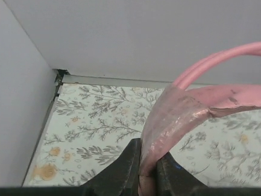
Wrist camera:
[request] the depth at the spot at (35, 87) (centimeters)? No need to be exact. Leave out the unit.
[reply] 50
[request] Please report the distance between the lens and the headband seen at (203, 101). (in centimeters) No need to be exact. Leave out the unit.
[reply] 12
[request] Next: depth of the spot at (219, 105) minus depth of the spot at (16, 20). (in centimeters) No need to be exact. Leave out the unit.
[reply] -33
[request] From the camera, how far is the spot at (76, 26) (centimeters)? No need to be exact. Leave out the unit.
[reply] 43
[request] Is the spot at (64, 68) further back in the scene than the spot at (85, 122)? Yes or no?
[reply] yes
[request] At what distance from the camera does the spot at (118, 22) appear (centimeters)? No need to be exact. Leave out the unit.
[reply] 41
